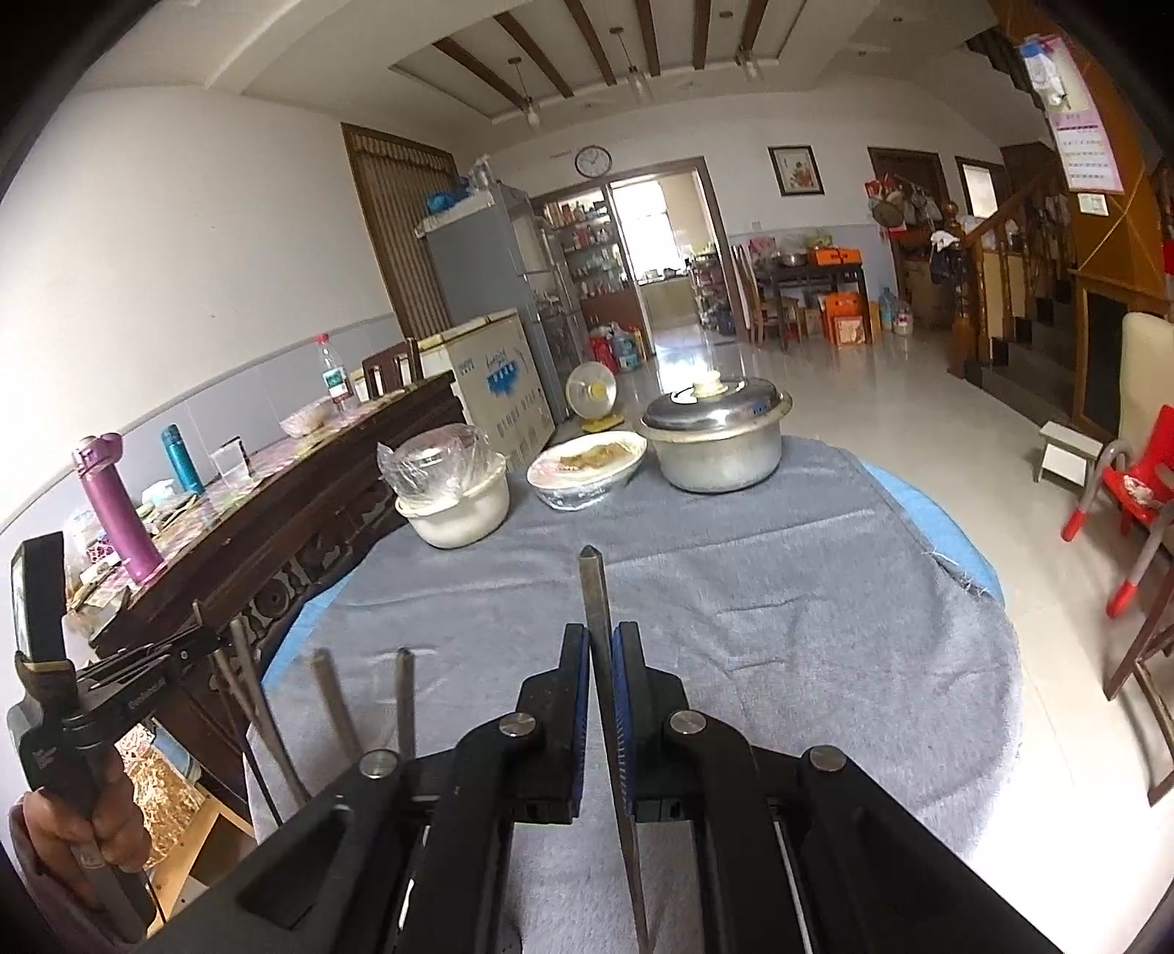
- width (the metal pot at column 715, row 435): 19.2 cm
- depth at the metal pot at column 715, row 435: 52.3 cm
- farther of the plastic bag at column 438, row 465 and the cloth at column 805, row 614: the plastic bag
